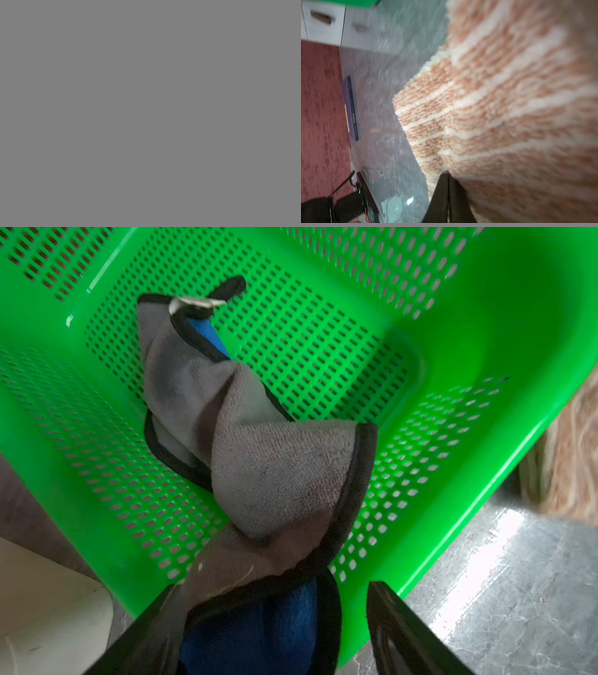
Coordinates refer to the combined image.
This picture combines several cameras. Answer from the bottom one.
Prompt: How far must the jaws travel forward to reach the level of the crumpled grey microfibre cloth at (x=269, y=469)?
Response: About 5.3 centimetres.

